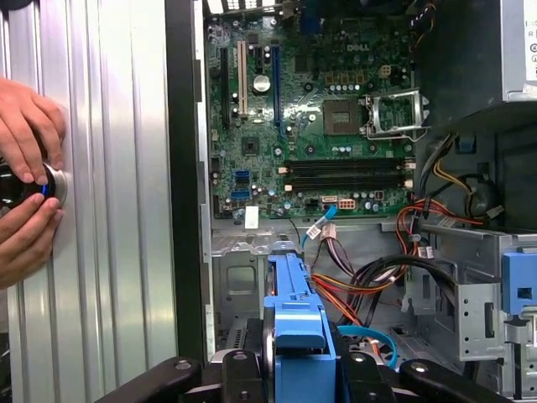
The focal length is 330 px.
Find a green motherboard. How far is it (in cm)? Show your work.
Position in the image: (291, 153)
Edge pixels: (310, 34), (310, 215)
Span in the image = 215 - 34 = 181 px
True span ≈ 21.6 cm
Depth = focal length * true span / span in the image = 330 * 21.6 / 181 = 39.4 cm
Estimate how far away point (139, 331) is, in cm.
42.1
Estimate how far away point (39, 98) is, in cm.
39.3
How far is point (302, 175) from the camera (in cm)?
39.4
